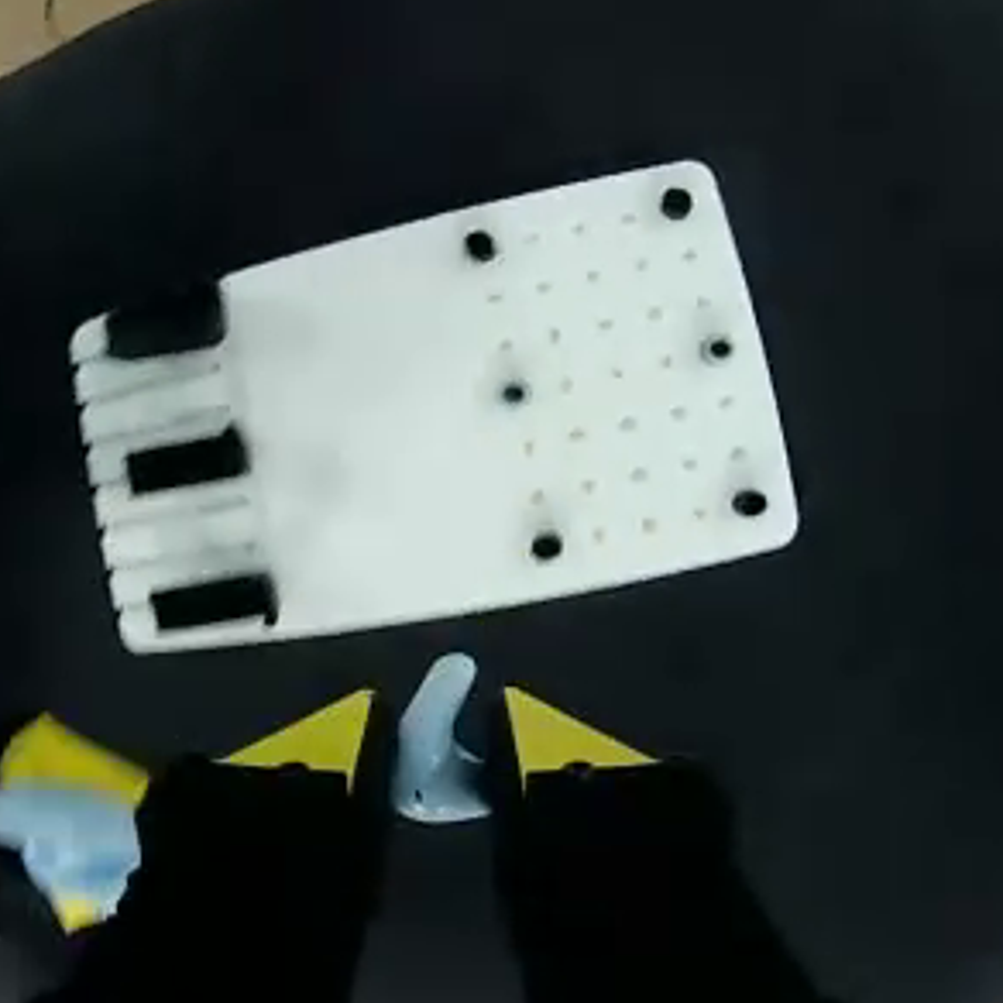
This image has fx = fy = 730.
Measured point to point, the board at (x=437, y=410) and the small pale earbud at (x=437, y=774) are 19.6 cm apart.
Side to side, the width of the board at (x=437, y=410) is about 15.6 cm.
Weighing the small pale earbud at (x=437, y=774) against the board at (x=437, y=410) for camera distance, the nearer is the small pale earbud.
